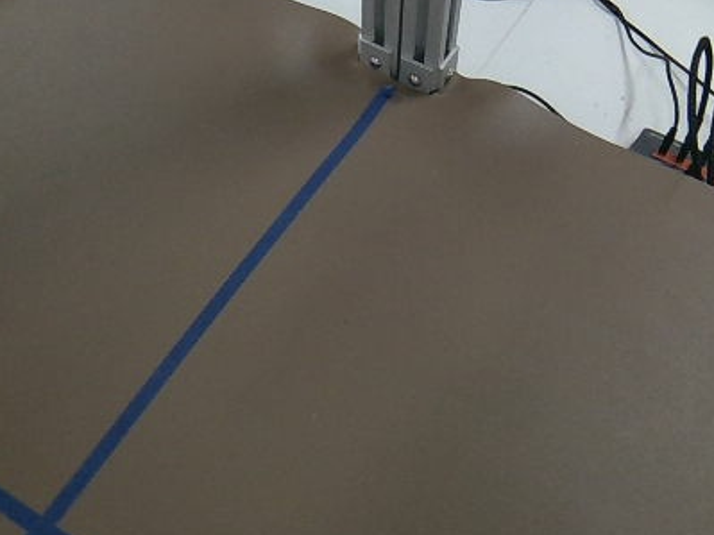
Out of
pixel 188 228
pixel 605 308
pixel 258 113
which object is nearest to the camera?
pixel 605 308

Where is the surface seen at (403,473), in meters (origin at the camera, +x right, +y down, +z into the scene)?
(0.026, 0.114, 0.456)

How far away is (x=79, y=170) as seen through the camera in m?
0.57

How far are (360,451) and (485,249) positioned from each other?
153 mm

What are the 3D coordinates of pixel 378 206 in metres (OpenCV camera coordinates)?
(0.014, -0.040, 0.543)

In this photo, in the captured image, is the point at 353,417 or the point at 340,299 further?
the point at 340,299

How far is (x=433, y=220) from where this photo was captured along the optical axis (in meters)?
0.54

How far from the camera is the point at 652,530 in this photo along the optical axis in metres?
0.43

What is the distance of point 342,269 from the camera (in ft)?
1.71

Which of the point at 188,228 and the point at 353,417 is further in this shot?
the point at 188,228

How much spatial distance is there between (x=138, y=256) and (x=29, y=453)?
13.5 centimetres

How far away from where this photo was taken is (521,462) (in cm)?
45.6

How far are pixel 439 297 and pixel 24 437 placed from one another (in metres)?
0.25

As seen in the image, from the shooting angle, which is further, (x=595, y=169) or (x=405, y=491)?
(x=595, y=169)

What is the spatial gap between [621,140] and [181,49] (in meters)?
0.37

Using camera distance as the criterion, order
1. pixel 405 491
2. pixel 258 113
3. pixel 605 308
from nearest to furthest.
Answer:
pixel 405 491 < pixel 605 308 < pixel 258 113

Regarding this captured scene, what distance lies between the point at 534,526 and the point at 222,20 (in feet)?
1.40

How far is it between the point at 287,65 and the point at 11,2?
8.94 inches

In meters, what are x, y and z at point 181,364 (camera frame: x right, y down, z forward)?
(-0.104, 0.057, 0.493)

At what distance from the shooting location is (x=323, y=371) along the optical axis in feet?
1.60

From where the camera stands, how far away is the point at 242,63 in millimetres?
609

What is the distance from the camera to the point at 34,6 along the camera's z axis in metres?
0.65

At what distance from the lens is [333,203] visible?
0.55 meters
